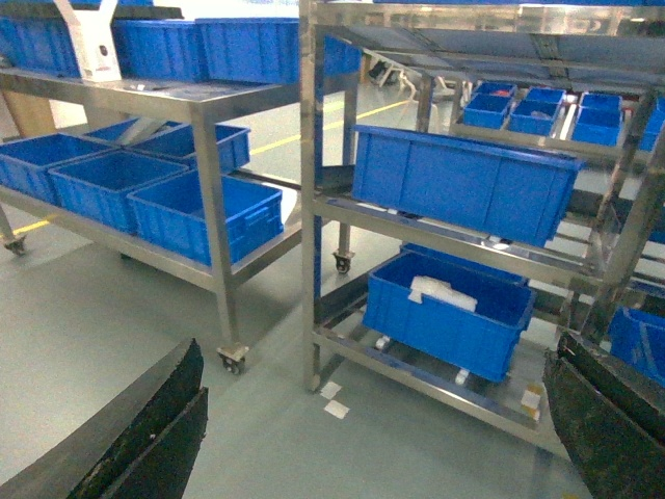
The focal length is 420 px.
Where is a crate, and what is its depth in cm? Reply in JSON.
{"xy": [94, 186], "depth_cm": 146.0}
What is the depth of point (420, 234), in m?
0.895
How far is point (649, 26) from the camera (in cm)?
58.8
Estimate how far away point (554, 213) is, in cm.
80.3
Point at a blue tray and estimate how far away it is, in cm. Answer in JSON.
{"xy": [476, 340], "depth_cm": 108.1}
